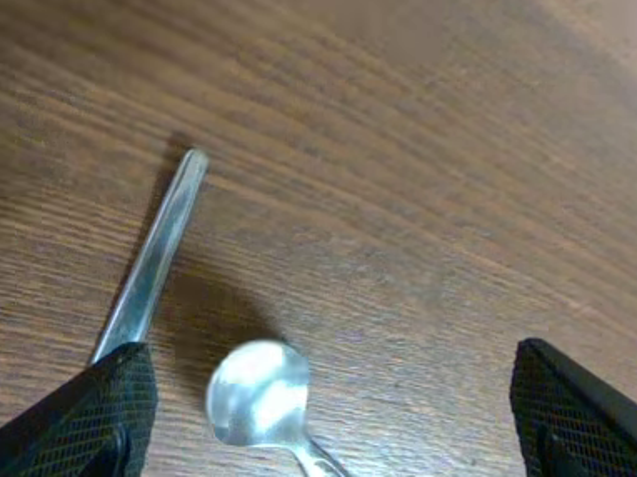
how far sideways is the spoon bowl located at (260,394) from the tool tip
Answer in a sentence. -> The horizontal offset in the image from the tool tip to the spoon bowl is 1.8 cm left.
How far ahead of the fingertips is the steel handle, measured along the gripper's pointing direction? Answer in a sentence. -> Ignoring sideways offset, the steel handle is ahead of the fingertips along the tool axis by 3.8 cm.
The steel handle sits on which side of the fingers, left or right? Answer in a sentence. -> To line up with the steel handle, the gripper must shift left.
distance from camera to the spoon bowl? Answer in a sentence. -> Looking through the camera, the spoon bowl is about 13.8 cm away.
